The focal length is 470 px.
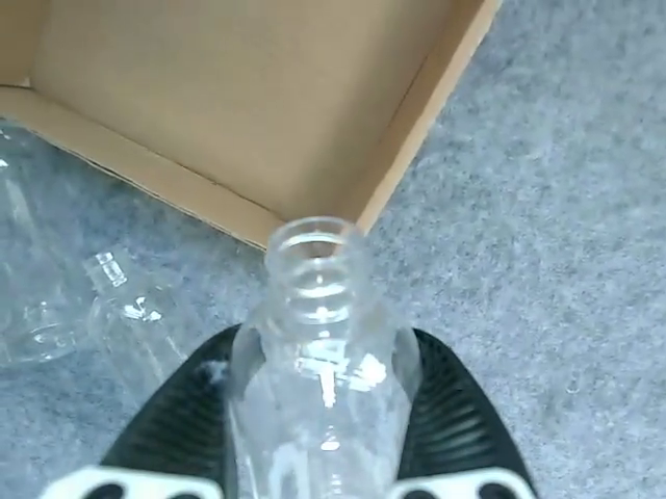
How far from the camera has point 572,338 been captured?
0.772 ft

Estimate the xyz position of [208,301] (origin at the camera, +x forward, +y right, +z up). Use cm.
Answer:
(22.6, -6.6, -2.5)

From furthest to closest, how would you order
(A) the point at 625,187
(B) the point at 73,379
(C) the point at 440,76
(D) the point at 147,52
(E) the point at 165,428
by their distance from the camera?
(B) the point at 73,379
(A) the point at 625,187
(D) the point at 147,52
(C) the point at 440,76
(E) the point at 165,428

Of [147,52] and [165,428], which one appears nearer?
[165,428]

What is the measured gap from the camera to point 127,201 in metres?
0.21

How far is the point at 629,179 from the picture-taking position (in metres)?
0.21

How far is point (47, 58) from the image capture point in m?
0.19

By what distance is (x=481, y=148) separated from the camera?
20.5 centimetres

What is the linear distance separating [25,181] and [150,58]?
0.08 m

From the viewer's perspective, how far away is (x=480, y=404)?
0.09m

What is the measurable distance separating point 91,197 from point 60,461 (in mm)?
151

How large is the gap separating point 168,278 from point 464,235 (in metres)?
0.14

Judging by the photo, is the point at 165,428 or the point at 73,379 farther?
the point at 73,379

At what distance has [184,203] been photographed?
171 mm

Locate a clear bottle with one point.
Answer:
(316, 301)

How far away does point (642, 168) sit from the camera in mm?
209

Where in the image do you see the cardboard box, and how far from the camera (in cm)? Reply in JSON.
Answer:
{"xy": [209, 94], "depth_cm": 19.4}

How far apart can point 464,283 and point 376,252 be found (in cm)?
4.6

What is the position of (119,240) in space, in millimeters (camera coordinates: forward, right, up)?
(215, -103, 4)
